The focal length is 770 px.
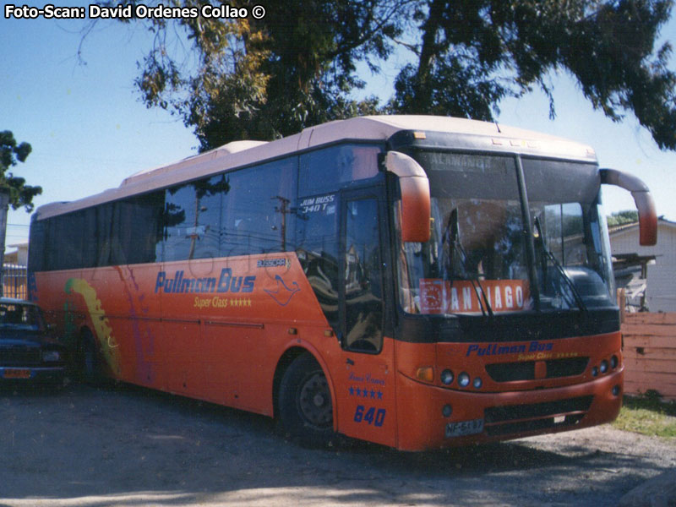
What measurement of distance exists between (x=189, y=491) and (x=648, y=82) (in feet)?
44.4

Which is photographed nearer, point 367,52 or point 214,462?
point 214,462

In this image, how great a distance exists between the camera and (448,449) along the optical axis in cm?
836

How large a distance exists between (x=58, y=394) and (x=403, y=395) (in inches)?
319

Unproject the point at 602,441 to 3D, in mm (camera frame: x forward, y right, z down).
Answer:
(8828, 3032, 2152)

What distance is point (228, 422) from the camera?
10250mm

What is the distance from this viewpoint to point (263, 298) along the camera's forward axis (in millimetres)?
8961

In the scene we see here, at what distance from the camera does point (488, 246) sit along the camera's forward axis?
718 centimetres

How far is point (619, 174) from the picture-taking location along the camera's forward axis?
8.10 meters

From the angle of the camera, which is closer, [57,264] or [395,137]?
[395,137]

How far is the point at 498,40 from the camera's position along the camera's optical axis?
56.6 feet

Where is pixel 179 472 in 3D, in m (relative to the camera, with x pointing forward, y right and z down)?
(7.23, -1.49, 2.06)

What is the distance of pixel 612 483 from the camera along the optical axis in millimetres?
6812

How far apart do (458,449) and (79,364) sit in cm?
868

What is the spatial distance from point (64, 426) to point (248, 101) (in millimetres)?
8198

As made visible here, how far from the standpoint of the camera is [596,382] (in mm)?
7629

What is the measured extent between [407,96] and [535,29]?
319cm

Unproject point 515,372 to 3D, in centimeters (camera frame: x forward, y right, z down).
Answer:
(716, 165, 110)

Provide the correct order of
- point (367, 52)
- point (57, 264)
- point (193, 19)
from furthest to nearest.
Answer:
point (367, 52)
point (57, 264)
point (193, 19)

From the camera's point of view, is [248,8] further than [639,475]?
Yes

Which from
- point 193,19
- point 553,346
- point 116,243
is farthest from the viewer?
point 116,243

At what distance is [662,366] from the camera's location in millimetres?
11461

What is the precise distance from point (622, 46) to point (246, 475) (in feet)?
42.3
